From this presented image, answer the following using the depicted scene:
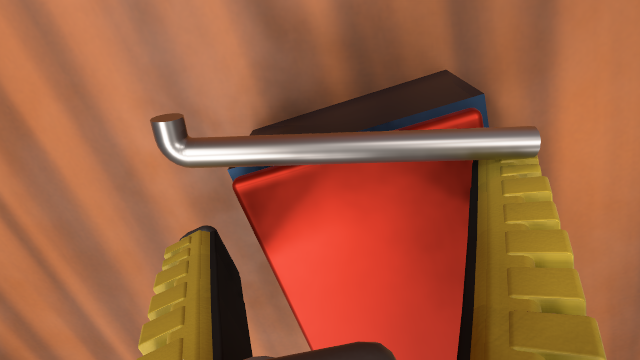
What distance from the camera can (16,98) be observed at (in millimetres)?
188

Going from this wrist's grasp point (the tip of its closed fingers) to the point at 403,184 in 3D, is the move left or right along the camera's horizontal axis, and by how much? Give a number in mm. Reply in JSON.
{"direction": "right", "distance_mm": 22}

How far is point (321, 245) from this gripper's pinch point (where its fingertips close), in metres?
0.017

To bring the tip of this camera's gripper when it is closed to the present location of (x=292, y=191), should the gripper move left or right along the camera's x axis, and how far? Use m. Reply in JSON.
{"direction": "left", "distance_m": 0.020}

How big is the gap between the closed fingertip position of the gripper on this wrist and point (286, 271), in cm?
3.7

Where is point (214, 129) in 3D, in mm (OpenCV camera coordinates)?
(-55, -26, 191)

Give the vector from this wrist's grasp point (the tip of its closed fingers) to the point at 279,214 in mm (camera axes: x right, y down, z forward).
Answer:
(-26, -3, 4)

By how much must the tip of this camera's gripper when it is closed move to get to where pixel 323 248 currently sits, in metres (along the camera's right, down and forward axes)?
(-0.008, 0.012, 0.010)

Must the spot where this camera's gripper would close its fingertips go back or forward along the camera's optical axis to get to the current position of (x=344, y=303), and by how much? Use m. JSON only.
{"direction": "forward", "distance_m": 0.023}

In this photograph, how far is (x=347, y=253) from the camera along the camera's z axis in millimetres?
152

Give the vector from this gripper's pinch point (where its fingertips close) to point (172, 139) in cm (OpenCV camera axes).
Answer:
(-5.5, -2.9, -2.9)

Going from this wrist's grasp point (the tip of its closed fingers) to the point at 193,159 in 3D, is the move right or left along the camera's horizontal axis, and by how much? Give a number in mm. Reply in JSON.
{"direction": "left", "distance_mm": 49}

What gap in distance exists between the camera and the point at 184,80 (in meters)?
0.181

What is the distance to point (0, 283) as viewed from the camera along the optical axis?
9.67 inches

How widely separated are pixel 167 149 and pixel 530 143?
11.0cm

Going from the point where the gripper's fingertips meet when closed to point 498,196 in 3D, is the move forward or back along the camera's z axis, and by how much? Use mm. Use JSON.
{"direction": "back", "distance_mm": 41}

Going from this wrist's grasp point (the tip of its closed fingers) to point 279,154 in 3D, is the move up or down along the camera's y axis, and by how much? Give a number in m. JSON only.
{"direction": "up", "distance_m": 0.024}

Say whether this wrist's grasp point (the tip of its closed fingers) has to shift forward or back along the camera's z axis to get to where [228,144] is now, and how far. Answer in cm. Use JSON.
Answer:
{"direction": "back", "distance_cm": 2.8}
